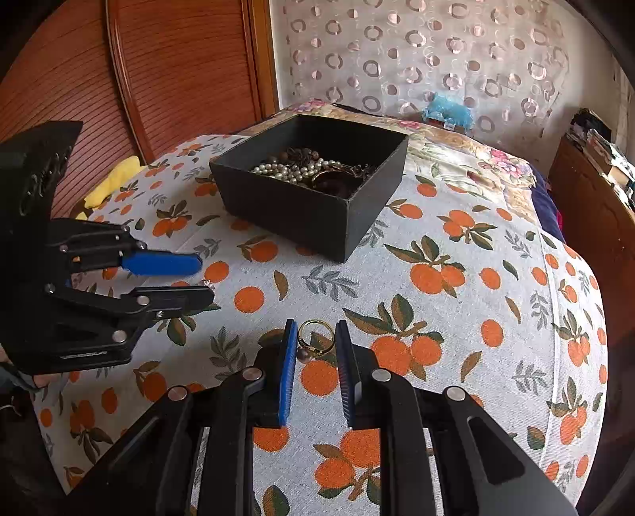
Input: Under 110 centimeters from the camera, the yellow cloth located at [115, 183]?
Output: Yes
